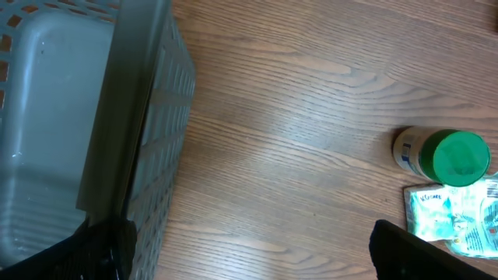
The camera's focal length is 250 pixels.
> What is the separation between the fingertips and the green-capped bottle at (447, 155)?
Something like 296 millimetres.
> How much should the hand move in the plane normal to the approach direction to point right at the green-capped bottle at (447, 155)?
It's 225 millimetres to the right and 69 millimetres down.
